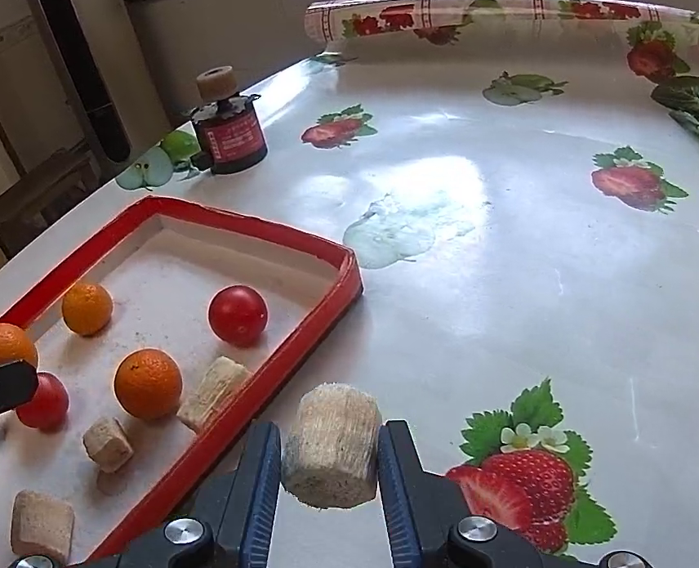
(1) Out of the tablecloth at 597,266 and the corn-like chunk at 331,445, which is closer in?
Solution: Going with the corn-like chunk.
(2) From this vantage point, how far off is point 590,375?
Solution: Estimated at 21.8 cm.
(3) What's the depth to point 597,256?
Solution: It's 27.6 cm away.
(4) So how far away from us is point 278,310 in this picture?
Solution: Point 278,310 sits about 28.8 cm away.
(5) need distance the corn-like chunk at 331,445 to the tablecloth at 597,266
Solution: About 21.7 cm apart.
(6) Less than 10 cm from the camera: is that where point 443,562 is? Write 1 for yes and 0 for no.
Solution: 1
